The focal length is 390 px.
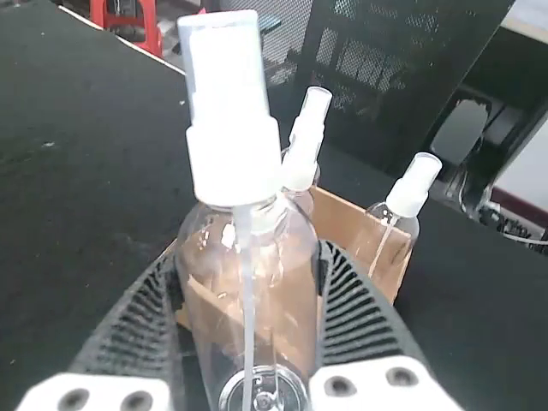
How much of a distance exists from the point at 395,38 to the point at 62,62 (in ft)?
1.53

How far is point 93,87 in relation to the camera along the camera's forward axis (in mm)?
494

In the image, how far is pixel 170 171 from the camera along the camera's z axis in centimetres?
40.8

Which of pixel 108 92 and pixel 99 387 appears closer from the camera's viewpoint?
pixel 99 387

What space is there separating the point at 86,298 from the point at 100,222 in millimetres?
76

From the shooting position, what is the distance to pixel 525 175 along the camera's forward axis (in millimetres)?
1472

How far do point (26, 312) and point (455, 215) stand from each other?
1.391ft

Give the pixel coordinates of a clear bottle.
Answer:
(244, 283)

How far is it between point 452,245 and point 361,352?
0.36 m

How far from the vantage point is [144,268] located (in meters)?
0.32

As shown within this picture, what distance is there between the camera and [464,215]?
1.467 feet

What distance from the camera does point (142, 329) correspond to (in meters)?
0.09

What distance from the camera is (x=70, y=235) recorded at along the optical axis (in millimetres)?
328

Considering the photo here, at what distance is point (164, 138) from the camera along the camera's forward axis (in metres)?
0.45

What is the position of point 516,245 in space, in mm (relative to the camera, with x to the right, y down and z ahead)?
(271, 48, 427)

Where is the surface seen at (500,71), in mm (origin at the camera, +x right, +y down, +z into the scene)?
(781, -438, 1317)

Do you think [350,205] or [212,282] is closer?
[212,282]
